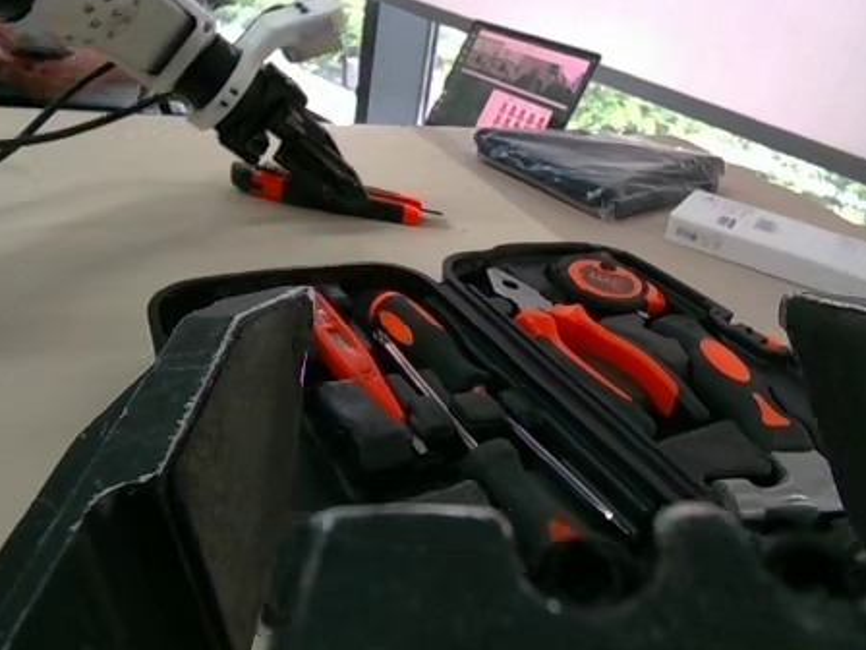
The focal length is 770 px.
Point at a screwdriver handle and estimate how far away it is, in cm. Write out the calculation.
Location: (403, 318)
Edge pixels: (411, 361), (443, 327)
Apparent size = sqrt((443 - 411)^2 + (361 - 327)^2) = 47 px
Physical size ≈ 2.2 cm
Depth = focal length * physical size / apparent size = 770 * 2.2 / 47 = 36.0 cm
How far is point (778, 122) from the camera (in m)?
0.959
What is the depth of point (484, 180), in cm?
67.7
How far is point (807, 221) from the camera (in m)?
0.725
